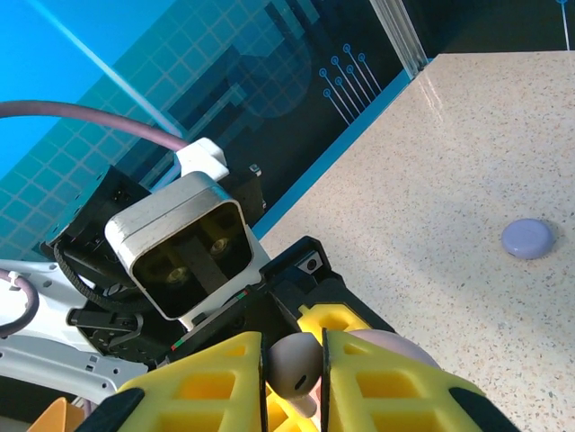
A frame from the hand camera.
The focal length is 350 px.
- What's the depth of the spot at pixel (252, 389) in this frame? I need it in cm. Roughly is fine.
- 6cm
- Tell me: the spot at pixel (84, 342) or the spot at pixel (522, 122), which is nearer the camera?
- The spot at pixel (84, 342)
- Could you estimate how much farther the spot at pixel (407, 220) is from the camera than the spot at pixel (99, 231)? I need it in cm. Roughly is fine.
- 35cm
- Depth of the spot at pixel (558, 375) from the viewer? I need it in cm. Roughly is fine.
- 32cm
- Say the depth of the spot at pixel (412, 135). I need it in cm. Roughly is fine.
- 65cm
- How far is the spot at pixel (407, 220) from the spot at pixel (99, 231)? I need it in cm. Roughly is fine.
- 45cm
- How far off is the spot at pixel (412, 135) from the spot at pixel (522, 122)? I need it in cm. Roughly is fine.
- 18cm
